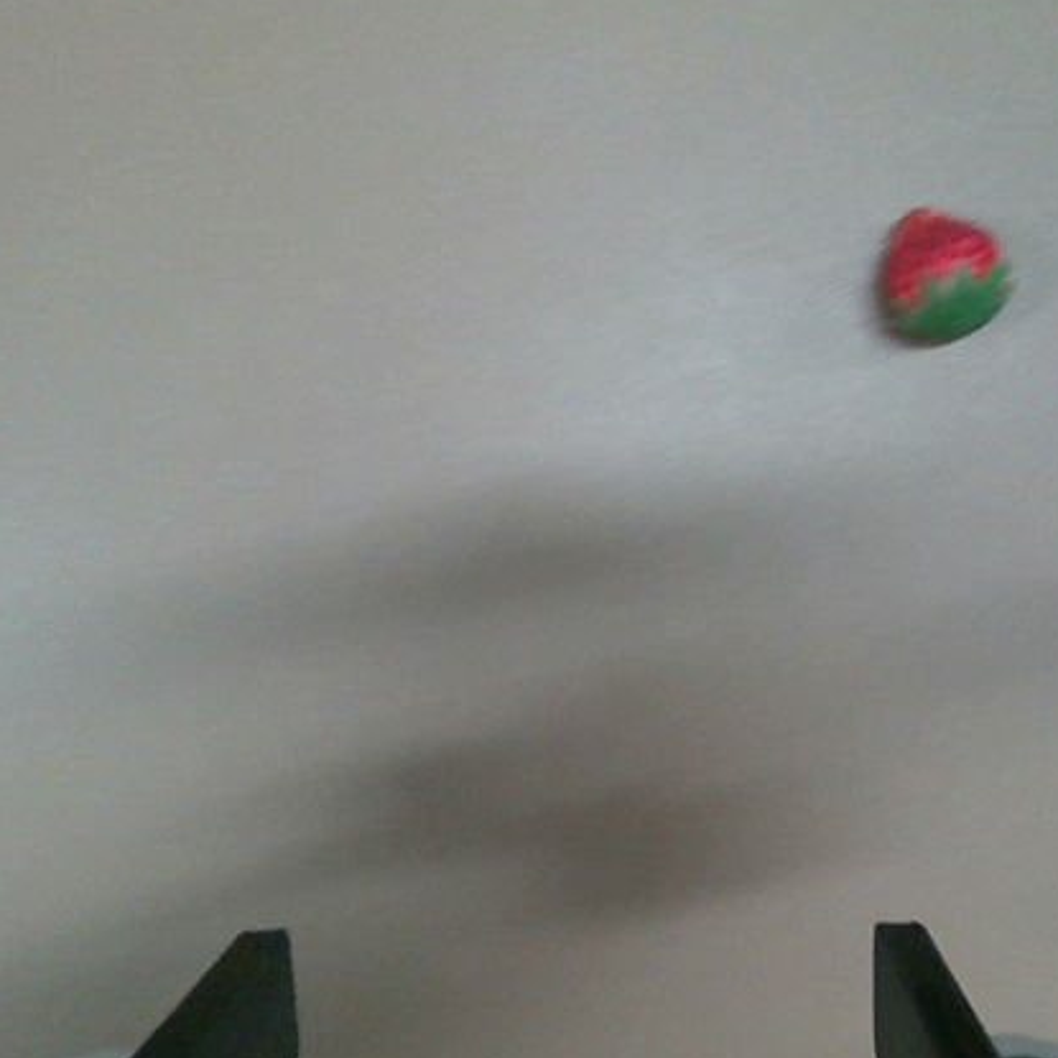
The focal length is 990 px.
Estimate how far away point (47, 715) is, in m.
0.294
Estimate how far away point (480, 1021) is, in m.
0.305
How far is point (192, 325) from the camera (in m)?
0.279
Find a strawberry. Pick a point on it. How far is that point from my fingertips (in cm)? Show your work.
Where the fingertips would meet: pixel (586, 947), depth: about 16.4 cm
Strawberry: pixel (947, 279), depth: about 26.6 cm
Forward = object depth - fingertip depth = 26.6 - 16.4 = 10.2 cm
Right of the fingertips: about 9.1 cm
Down from the fingertips: about -14.3 cm
Straight-line distance = sqrt(forward^2 + right^2 + down^2) = sqrt(10.2^2 + 9.1^2 + (-14.3)^2) = 19.8 cm
